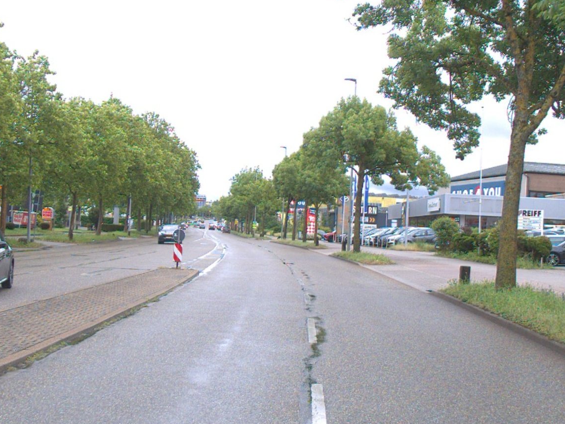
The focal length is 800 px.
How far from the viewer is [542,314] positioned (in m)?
13.3

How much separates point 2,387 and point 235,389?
2157 mm

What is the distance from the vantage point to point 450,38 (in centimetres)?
2077

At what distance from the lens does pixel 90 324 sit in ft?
37.8

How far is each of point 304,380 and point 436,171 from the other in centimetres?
3568

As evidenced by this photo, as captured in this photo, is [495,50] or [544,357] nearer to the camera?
[544,357]

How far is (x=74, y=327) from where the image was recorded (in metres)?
11.0

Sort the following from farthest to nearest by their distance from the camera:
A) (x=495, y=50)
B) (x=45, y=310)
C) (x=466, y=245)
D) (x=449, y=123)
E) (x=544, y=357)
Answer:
(x=466, y=245) → (x=449, y=123) → (x=495, y=50) → (x=45, y=310) → (x=544, y=357)

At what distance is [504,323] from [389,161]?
3028 cm

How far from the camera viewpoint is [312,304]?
16365 mm

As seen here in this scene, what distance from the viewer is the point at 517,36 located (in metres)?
16.7

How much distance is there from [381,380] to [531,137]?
43.7ft

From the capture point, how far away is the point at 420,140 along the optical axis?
43.7m

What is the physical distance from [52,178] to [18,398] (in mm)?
54346

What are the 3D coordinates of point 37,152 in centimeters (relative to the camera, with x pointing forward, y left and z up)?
(4827, 1507, 348)

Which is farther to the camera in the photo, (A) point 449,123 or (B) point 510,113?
(A) point 449,123

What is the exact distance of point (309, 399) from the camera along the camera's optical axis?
7.15 metres

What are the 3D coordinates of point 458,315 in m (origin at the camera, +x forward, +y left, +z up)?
(15.13, -3.28, -1.83)

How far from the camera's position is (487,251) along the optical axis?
1687 inches

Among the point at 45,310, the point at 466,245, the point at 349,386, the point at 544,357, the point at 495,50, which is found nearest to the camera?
the point at 349,386

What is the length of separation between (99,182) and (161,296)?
147 ft

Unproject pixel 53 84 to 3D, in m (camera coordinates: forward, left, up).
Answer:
(46.09, 13.41, 7.11)
